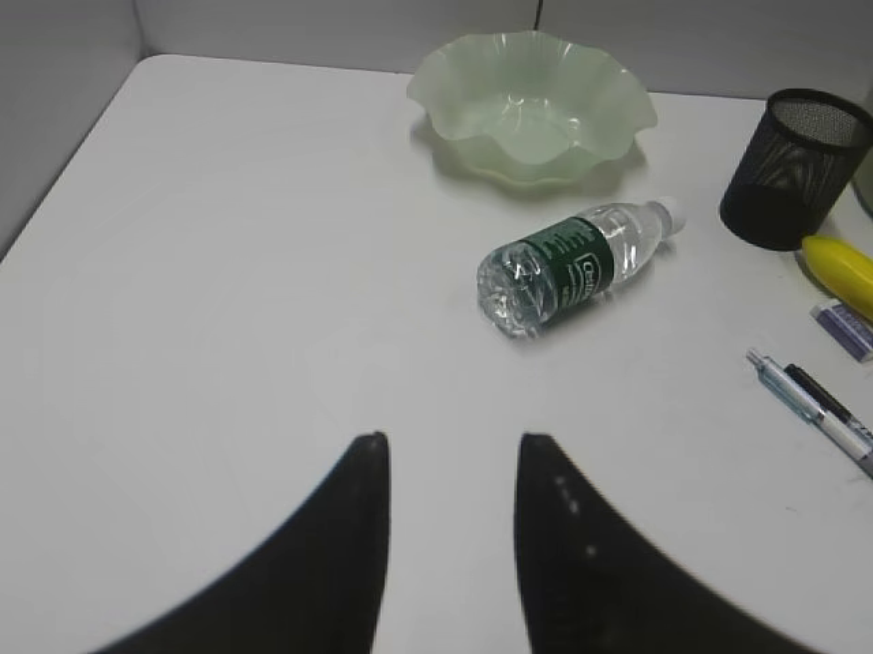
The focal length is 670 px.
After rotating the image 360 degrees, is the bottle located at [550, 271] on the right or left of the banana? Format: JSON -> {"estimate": "left"}
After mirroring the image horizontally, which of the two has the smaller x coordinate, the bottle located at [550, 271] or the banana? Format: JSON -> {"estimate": "the banana"}
